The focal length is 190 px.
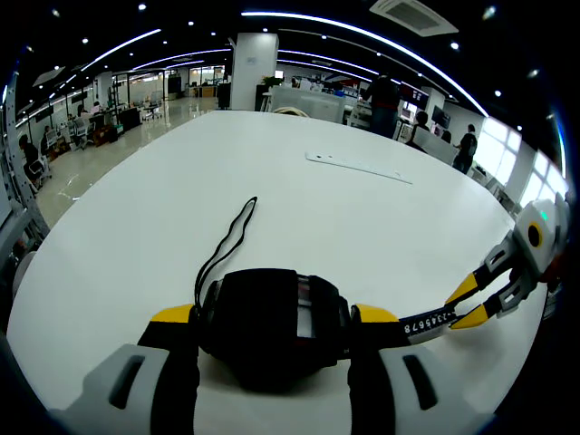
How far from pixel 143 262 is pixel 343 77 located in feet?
21.890

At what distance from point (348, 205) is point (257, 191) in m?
0.140

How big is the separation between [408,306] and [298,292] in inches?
6.15

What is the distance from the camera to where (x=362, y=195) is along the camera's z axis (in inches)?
12.37

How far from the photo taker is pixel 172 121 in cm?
339.9

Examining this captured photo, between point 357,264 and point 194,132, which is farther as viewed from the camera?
point 194,132

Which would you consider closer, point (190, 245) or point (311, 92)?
point (190, 245)

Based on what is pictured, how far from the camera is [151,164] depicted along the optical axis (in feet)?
1.046

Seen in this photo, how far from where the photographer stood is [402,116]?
261.4 centimetres

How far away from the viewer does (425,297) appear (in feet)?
0.535

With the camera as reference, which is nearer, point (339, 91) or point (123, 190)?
point (123, 190)

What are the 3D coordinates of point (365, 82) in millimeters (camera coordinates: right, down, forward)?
(2663, -4394, 4488)

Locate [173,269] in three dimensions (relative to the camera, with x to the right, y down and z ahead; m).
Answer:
(-0.105, 0.048, 0.160)

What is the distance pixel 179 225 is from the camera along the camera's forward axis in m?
0.206

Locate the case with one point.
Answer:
(272, 340)

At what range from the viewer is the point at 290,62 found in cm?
454.0

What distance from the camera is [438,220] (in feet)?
0.978

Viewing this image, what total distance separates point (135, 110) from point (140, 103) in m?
0.733
